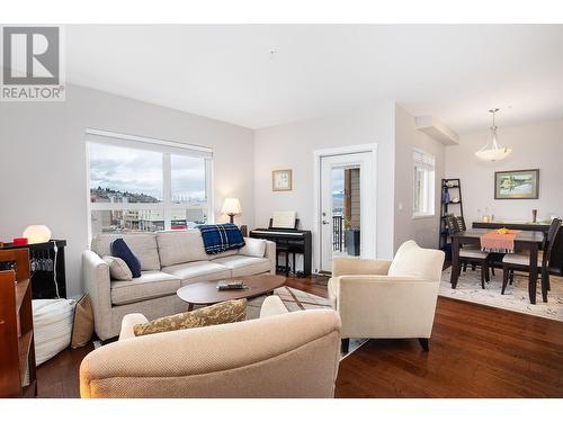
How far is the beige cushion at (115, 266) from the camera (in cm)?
252.3
